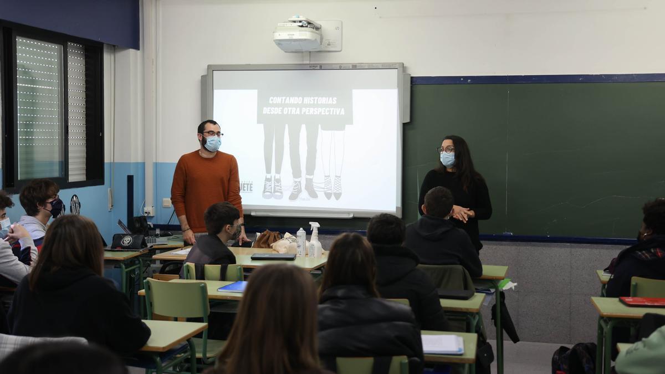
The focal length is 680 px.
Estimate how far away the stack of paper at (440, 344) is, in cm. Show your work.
Endpoints: (421, 344), (463, 344)
Actual size: about 16.7 cm
Size in the image = 463 - 421 = 42 px
Distance = focal length * actual size / size in the image = 680 * 16.7 / 42 = 270.4 cm
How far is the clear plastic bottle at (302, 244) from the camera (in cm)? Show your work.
Endpoints: (301, 228), (301, 257)
Actual size: about 21.9 cm
Size in the image = 257 - 228 = 29 px
Distance = focal length * actual size / size in the image = 680 * 21.9 / 29 = 513.5 cm
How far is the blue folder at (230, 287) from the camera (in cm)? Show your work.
Endpoints: (217, 288), (245, 288)
Actual size: about 15.2 cm
Size in the image = 245 - 217 = 28 px
Distance = focal length * actual size / size in the image = 680 * 15.2 / 28 = 369.1 cm
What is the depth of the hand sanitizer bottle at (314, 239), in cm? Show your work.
Endpoints: (316, 222), (315, 257)
Actual size: about 26.4 cm
Size in the image = sqrt((316 - 315)^2 + (257 - 222)^2) = 35 px
Distance = focal length * actual size / size in the image = 680 * 26.4 / 35 = 512.9 cm
